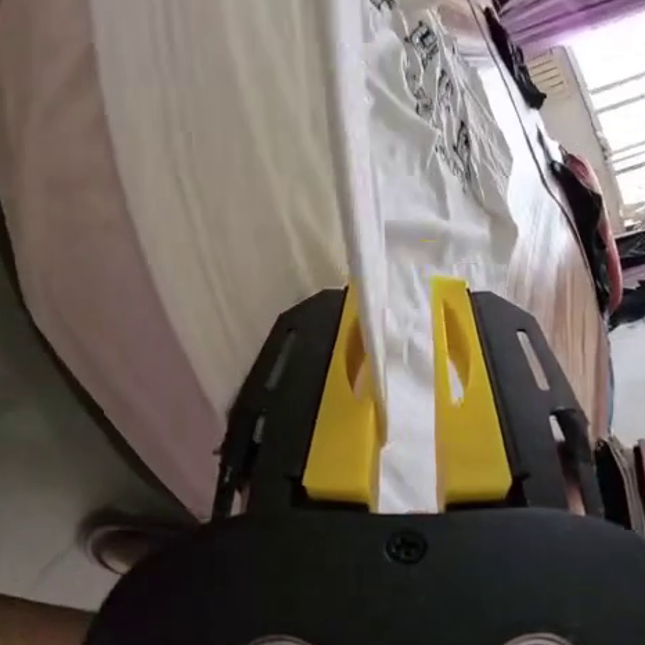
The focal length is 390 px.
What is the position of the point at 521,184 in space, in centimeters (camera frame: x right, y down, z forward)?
(51.7, -35.1, 88.3)

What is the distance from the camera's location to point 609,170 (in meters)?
4.205

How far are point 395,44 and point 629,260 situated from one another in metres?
3.935

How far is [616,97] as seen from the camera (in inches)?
143.34

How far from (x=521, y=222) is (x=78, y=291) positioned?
33.34 inches

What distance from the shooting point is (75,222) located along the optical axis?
0.231 metres

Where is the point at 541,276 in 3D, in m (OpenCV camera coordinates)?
(0.500, -0.092, 0.796)

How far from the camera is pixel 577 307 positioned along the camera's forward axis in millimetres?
1025

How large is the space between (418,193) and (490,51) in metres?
1.032

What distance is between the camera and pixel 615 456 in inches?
29.81

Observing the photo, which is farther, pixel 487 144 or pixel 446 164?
pixel 487 144

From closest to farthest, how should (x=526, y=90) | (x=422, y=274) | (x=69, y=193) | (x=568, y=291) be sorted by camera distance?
(x=69, y=193) → (x=422, y=274) → (x=568, y=291) → (x=526, y=90)

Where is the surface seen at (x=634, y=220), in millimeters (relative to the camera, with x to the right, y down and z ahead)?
(4357, -1258, 4165)

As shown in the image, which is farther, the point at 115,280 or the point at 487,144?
the point at 487,144

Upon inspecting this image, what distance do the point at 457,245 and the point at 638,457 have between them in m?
0.698

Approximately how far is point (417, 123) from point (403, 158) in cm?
7.9

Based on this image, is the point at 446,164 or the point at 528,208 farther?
the point at 528,208

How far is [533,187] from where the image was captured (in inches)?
39.10

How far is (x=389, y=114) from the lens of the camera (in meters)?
0.418

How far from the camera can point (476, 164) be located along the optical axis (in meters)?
0.621

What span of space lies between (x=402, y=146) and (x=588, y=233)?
1.410 m

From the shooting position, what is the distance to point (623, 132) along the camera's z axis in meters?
3.863

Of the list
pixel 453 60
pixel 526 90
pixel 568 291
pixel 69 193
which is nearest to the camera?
pixel 69 193
